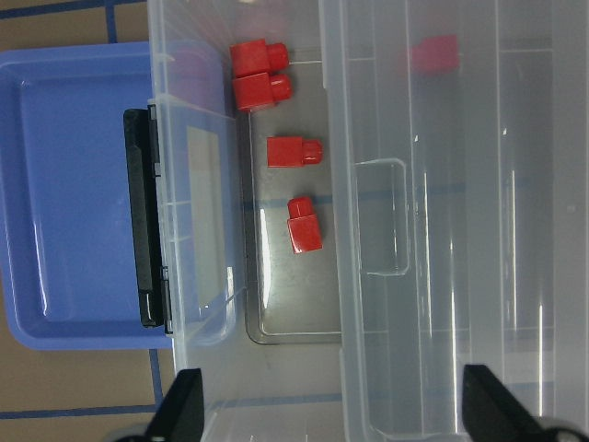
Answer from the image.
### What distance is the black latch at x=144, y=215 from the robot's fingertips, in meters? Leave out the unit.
0.230

